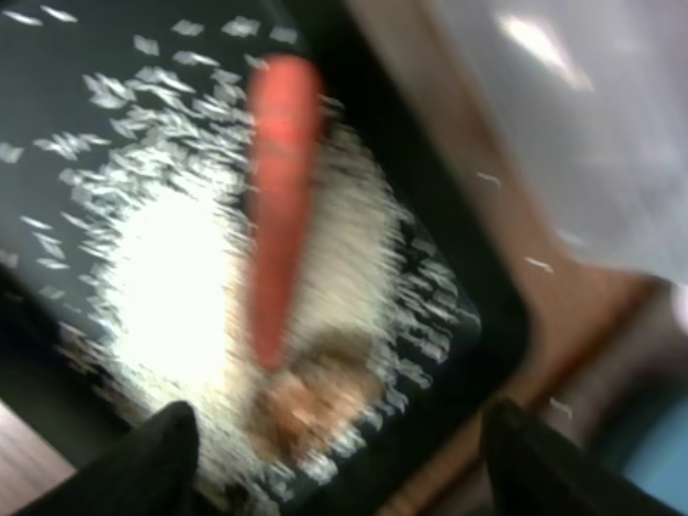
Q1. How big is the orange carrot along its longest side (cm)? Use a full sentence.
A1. Judging from the image, the orange carrot is about 11.9 cm long.

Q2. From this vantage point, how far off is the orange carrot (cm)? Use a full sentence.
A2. The orange carrot sits 18.8 cm from the camera.

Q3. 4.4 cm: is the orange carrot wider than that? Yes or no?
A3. no

